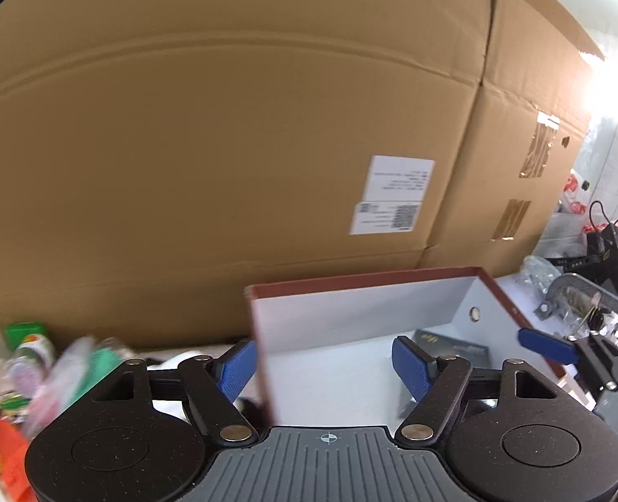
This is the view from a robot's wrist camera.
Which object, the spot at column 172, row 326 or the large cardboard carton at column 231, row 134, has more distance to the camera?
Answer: The spot at column 172, row 326
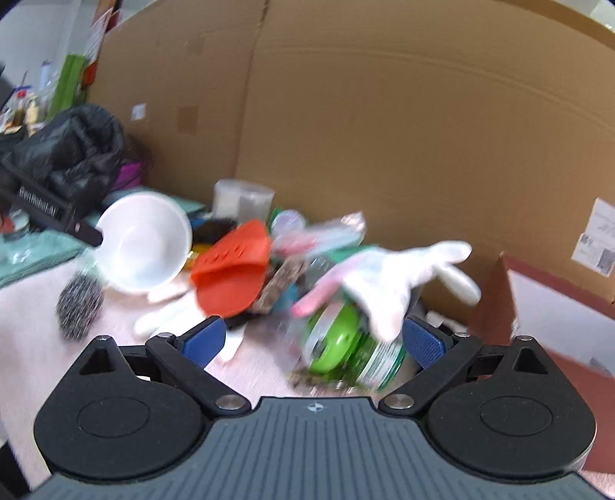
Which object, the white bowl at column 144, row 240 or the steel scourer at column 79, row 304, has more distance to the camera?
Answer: The white bowl
